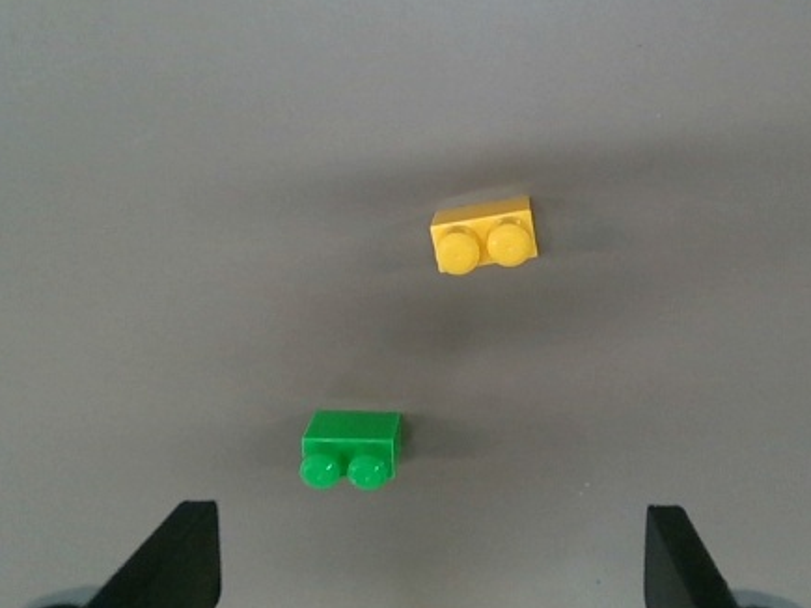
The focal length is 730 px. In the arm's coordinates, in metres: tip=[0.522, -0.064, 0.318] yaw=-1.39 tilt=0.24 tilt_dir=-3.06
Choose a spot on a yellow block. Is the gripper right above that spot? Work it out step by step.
Yellow block: at (485, 234)
Going straight down, the gripper lands at: (476, 180)
Gap right in the image ~ 0.006 m
Gap up in the image ~ -0.023 m
Image right, in the arm's axes = (cos(yaw), sin(yaw)) = (cos(-1.39), sin(-1.39)) = (0.180, -0.984)
Image up, in the arm's axes = (-sin(yaw), cos(yaw)) = (0.984, 0.180)
Move = gap right * image right + gap up * image up = 0.006 * (0.180, -0.984) + (-0.023) * (0.984, 0.180) = (-0.022, -0.010) m
Target = tip + move = (0.522, -0.064) + (-0.022, -0.010) = (0.500, -0.074) m
Length of the move = sqrt((-0.022)**2 + (-0.010)**2) = 0.024 m
Lined up (within 0.02 m)? 0.024 >= 0.02, so no
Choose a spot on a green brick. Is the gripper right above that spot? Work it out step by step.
Green brick: at (345, 442)
Going straight down, the gripper lands at: (476, 180)
Gap right in the image ~ -0.090 m
Gap up in the image ~ -0.172 m
Image right, in the arm's axes = (cos(yaw), sin(yaw)) = (cos(-1.39), sin(-1.39)) = (0.180, -0.984)
Image up, in the arm's axes = (-sin(yaw), cos(yaw)) = (0.984, 0.180)
Move = gap right * image right + gap up * image up = -0.090 * (0.180, -0.984) + (-0.172) * (0.984, 0.180) = (-0.185, 0.058) m
Target = tip + move = (0.522, -0.064) + (-0.185, 0.058) = (0.337, -0.006) m
Length of the move = sqrt((-0.185)**2 + 0.058**2) = 0.194 m
Lined up (within 0.02 m)? 0.194 >= 0.02, so no
